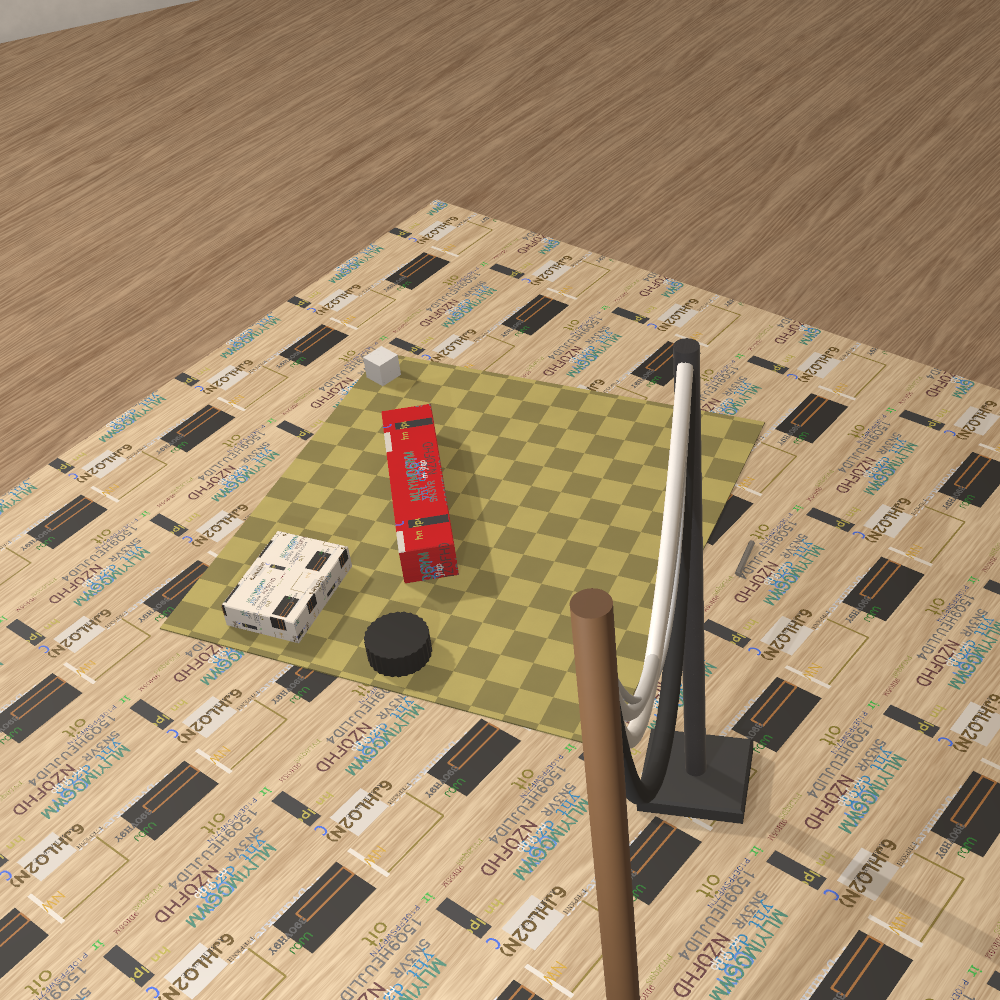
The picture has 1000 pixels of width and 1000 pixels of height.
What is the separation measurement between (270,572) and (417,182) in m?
1.995

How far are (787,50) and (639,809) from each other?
269.7 cm

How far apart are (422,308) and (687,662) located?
0.693 metres

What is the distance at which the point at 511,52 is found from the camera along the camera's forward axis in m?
3.584

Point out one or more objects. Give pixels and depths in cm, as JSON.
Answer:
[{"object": "cap", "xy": [398, 644], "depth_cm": 122.6}]

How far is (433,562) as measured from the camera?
1.297 metres

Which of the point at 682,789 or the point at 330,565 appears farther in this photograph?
the point at 330,565

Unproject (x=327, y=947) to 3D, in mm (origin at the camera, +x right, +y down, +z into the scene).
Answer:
(-115, 299, 1049)

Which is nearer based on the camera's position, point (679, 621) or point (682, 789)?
point (679, 621)

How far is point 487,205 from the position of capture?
307.2 cm

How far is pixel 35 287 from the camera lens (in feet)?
9.843

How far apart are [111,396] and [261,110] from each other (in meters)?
1.047

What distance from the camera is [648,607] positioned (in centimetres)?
126.1

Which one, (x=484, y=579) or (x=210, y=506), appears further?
(x=210, y=506)

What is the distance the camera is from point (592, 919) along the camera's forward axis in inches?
41.19

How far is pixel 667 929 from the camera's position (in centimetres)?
103.5

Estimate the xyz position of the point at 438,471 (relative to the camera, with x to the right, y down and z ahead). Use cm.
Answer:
(-5.3, -2.5, 135.9)

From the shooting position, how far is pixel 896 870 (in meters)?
1.053
